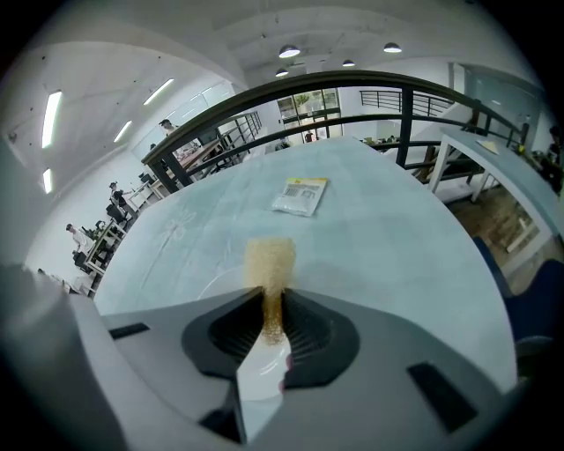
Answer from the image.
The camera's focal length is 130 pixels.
With the point at (315, 247) as zero, what's the depth of the point at (165, 284)? (Unit: cm) 3.6 cm
how far away is the point at (360, 150) from the camera in this shot
(Unit: cm) 31.7 cm
Farther one, the point at (352, 195) or the point at (217, 205)? the point at (217, 205)
Would you say the point at (157, 220) sits under 25 cm away from the camera? no
How far is the point at (360, 150) to the point at (173, 222)? (Unit: cm) 61.7 cm
Give the depth of the point at (173, 222) relative to the camera. (Unit: cm) 36.9 cm
The point at (315, 247) to the point at (165, 284), how far? (Unit: cm) 29.5 cm
